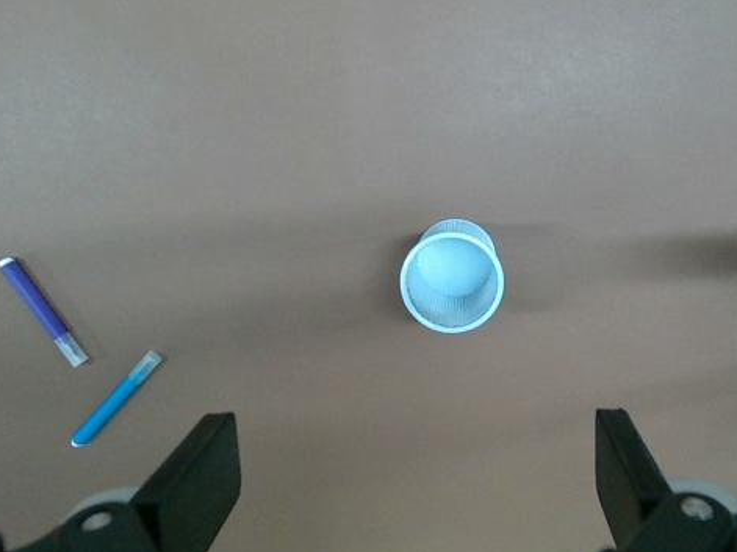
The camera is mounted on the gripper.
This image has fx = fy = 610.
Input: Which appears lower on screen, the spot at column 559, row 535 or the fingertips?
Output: the spot at column 559, row 535
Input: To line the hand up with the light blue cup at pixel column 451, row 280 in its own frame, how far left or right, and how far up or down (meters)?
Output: 0.009 meters right; 0.070 meters down
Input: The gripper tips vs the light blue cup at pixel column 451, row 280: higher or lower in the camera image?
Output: lower
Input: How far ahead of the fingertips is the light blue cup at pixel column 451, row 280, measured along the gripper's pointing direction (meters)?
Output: 0.434 meters
